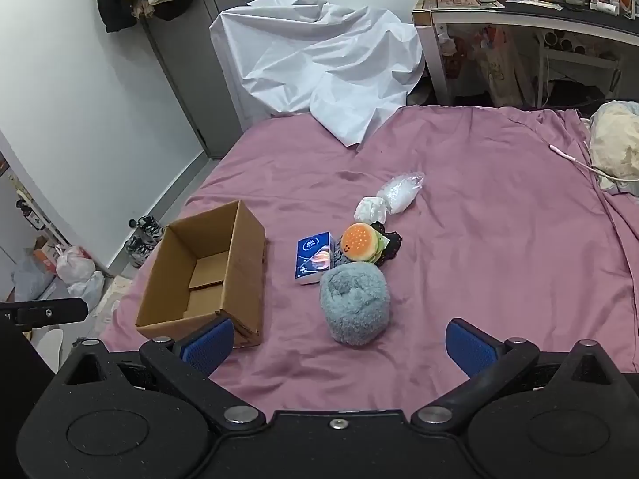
**Question:** Suppose I mirror this picture across its vertical axis. Would the cardboard box at (206, 279) then appear on the left or right?
**Answer:** right

**Question:** Which direction of camera yaw, left or right, would bring the cardboard box at (206, 279) closer to the middle of the image?
**Answer:** left

